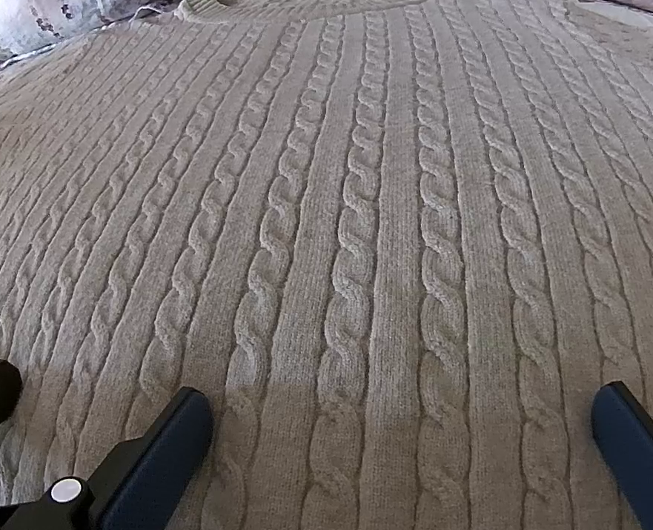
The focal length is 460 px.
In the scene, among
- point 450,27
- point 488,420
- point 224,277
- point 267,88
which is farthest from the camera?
point 450,27

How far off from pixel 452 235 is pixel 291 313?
0.189 ft

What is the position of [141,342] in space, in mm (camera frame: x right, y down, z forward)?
(-58, 24, 133)

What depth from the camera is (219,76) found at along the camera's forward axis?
0.827ft

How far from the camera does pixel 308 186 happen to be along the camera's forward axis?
0.171m

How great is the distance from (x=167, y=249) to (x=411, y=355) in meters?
0.094

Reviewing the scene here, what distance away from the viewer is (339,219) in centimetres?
15.7

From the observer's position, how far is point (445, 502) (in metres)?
0.093

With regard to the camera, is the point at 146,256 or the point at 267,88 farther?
the point at 267,88

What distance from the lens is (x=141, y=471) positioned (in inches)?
3.13

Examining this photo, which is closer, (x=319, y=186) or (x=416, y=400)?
(x=416, y=400)

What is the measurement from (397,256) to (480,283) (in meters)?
0.028

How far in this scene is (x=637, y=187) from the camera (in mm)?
148

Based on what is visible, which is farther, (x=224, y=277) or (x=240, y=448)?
(x=224, y=277)

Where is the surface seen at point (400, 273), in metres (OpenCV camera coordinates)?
(0.022, 0.002, 0.138)

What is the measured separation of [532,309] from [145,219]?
0.145 metres

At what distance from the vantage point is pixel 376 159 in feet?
0.579

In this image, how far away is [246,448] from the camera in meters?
0.109

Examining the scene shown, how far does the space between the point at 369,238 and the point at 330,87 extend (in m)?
0.114

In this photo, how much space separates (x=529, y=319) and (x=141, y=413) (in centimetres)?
11.3

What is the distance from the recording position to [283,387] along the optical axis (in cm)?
11.8

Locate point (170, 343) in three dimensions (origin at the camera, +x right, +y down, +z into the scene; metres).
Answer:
(-0.048, 0.023, 0.132)

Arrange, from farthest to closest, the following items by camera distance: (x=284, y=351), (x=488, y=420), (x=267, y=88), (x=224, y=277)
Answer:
(x=267, y=88)
(x=224, y=277)
(x=284, y=351)
(x=488, y=420)
